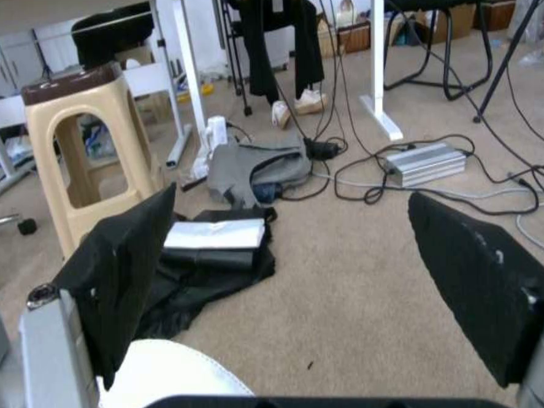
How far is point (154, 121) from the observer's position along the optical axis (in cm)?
231.0

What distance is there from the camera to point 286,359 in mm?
659

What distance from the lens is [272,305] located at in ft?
2.56

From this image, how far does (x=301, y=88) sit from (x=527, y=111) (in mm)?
1110

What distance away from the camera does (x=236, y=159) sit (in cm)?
126.2

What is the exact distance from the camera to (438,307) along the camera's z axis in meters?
0.69

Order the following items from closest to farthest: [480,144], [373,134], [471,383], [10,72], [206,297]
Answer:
[471,383]
[206,297]
[480,144]
[373,134]
[10,72]

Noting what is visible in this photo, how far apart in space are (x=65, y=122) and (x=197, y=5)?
2390 mm

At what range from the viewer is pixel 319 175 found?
124.5 centimetres

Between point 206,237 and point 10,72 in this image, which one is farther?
point 10,72

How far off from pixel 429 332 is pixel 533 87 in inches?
59.56

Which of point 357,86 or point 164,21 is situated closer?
point 357,86

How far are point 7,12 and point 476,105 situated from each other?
2342 millimetres

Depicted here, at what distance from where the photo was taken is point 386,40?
109.72 inches

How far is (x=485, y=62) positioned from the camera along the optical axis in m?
2.01

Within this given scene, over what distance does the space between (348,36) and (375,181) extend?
2.21m

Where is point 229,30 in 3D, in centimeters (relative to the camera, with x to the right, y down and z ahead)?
(-30.2, -93.5, 213.6)

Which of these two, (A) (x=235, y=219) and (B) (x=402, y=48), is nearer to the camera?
(A) (x=235, y=219)

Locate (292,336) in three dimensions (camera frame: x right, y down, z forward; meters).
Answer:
(0.049, 0.232, 0.702)

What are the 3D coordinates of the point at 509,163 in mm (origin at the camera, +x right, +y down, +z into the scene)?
(856, -110, 1079)

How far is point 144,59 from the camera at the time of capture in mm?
2220

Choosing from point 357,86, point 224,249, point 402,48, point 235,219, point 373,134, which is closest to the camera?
point 224,249

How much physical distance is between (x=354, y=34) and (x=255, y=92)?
1.69 meters
